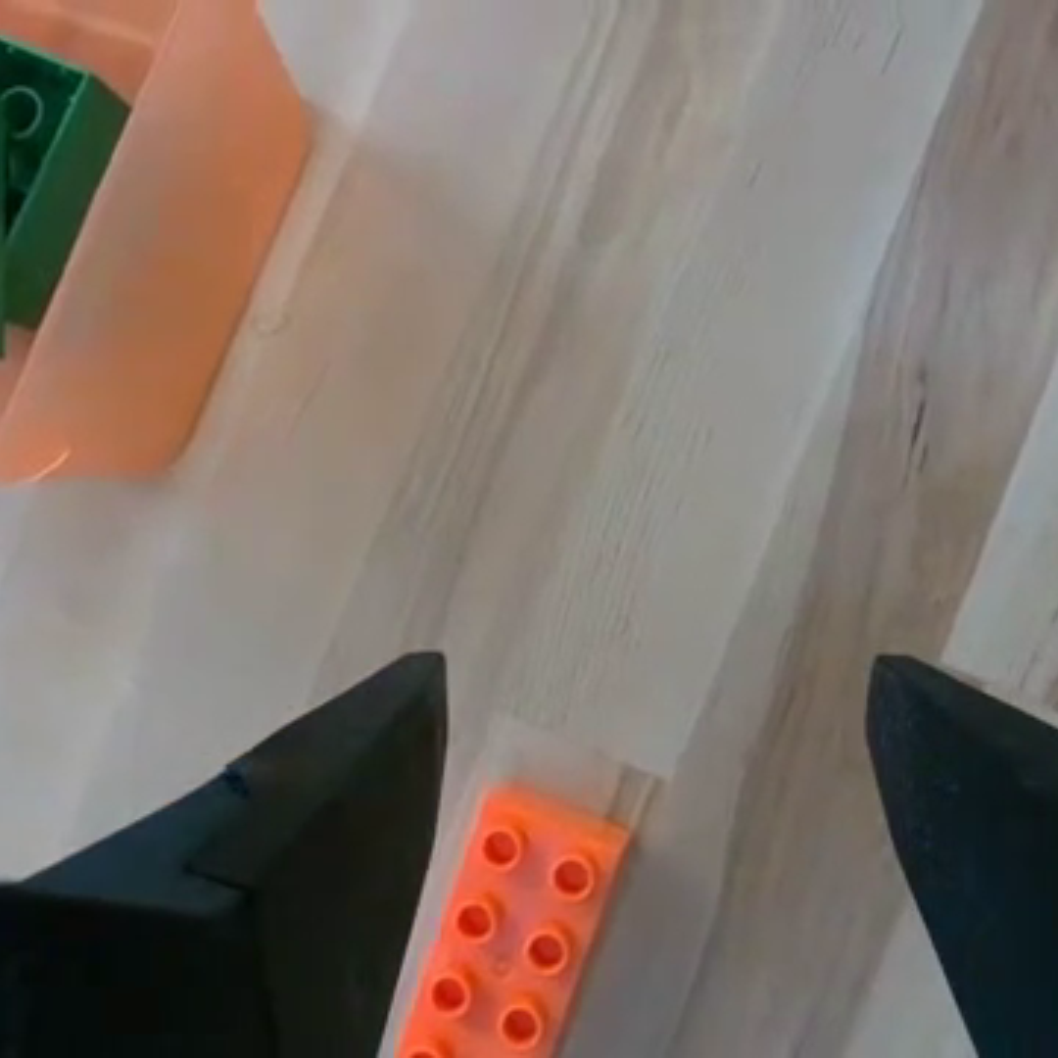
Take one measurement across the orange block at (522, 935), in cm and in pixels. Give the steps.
Actual span ≈ 3.2 cm
Endpoints: (444, 910), (589, 958)
Span in the image = √((589 - 444)² + (958 - 910)²) = 153 px
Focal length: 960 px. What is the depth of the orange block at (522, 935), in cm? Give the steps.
Distance from the camera = focal length × actual span / span in the image = 960 × 3.2 / 153 = 20.1 cm
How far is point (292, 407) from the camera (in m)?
0.233
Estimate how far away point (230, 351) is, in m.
0.237
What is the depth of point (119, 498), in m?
0.237
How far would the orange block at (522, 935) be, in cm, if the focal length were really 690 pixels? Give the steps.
Distance from the camera = focal length × actual span / span in the image = 690 × 3.2 / 153 = 14.4 cm
